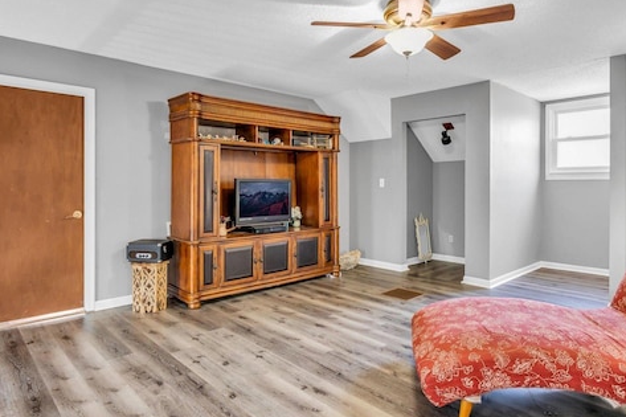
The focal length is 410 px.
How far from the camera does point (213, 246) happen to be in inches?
169

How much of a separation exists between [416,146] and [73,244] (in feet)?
15.8

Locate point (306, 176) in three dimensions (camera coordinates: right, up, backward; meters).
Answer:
(-0.08, 0.43, -5.49)

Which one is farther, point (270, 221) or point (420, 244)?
point (420, 244)

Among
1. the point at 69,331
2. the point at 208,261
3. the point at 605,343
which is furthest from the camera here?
the point at 208,261

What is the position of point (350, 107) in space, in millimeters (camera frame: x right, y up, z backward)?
(542, 1452, -5819)

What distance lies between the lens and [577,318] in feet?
7.82

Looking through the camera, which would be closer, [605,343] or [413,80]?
[605,343]

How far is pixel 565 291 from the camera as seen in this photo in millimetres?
4652

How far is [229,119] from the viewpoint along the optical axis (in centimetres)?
439

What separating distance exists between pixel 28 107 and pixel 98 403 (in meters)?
2.77

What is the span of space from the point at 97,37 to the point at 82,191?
56.8 inches

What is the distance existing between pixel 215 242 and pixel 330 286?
5.02 feet

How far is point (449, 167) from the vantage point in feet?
21.4

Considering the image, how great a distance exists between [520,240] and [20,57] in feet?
19.7

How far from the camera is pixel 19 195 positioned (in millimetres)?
3718

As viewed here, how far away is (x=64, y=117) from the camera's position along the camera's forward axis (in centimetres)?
393

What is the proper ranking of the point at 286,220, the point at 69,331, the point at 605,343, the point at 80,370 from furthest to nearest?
1. the point at 286,220
2. the point at 69,331
3. the point at 80,370
4. the point at 605,343

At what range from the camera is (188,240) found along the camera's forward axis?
419 centimetres

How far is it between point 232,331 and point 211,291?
0.88 meters

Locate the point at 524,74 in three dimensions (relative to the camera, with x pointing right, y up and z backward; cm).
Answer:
(240, 151, -448)

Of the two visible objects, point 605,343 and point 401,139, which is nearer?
point 605,343

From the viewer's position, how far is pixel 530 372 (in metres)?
1.95
